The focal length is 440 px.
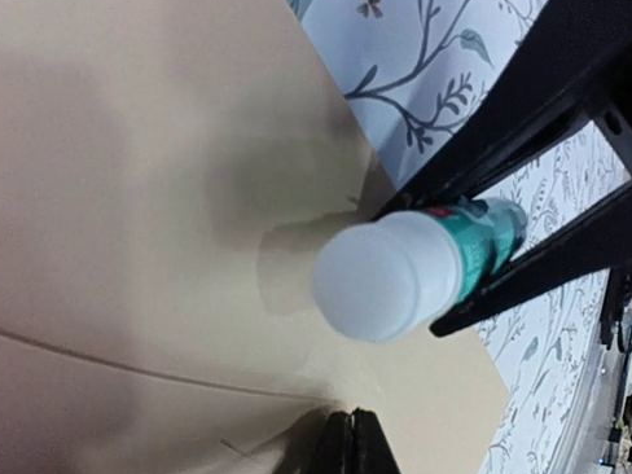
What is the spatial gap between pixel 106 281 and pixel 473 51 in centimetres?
13.8

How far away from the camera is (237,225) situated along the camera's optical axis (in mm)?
77

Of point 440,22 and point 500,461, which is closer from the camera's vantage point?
point 440,22

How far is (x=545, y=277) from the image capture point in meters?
0.07

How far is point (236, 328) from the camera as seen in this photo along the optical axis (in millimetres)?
78

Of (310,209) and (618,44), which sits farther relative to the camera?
(310,209)

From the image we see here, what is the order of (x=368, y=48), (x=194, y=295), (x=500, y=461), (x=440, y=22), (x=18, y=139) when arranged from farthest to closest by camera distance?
1. (x=500, y=461)
2. (x=440, y=22)
3. (x=368, y=48)
4. (x=194, y=295)
5. (x=18, y=139)

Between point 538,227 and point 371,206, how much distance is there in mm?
134

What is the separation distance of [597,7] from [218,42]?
70mm

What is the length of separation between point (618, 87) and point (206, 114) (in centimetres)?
10.1

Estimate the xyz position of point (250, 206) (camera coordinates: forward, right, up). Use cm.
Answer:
(7.9, -1.2, 0.5)

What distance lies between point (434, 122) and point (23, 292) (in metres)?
0.11

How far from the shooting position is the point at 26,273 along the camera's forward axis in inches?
2.07

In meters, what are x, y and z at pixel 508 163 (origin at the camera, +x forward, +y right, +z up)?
(0.102, 0.048, 0.018)

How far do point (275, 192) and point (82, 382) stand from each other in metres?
0.05

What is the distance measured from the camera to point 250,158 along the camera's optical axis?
7.8 centimetres

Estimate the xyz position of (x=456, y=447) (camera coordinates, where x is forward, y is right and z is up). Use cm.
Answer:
(14.8, 5.1, -8.0)

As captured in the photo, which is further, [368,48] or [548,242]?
[368,48]

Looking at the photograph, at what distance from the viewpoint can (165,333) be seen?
0.224ft

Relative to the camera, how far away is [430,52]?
0.12 meters

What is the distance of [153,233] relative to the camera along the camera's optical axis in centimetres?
6.6

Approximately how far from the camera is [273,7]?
7.9 cm

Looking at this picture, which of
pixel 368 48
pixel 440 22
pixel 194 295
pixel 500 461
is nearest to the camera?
pixel 194 295
